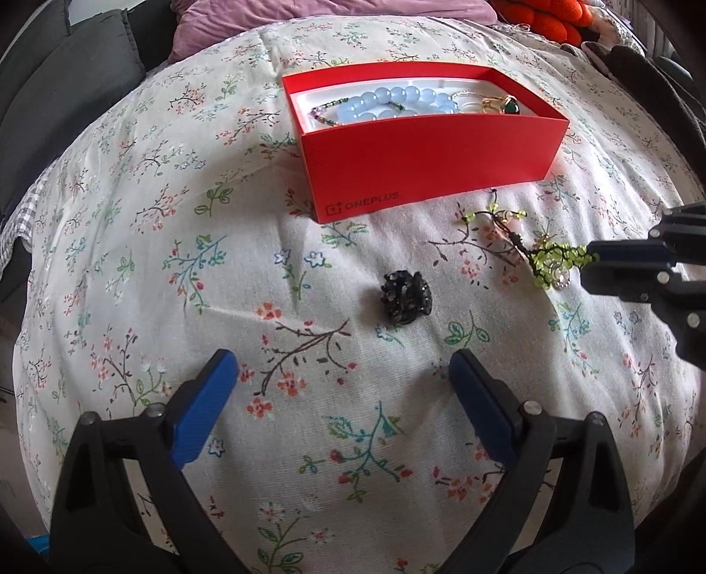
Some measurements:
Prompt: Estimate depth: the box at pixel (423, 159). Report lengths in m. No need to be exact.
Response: ~0.12 meters

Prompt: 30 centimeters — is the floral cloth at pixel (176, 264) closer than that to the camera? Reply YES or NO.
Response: YES

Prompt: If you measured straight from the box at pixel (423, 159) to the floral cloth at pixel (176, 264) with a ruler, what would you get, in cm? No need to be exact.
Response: ~15 centimeters

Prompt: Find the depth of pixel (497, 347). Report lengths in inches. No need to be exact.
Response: ~4 inches

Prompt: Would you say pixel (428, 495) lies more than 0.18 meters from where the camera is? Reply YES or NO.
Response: NO

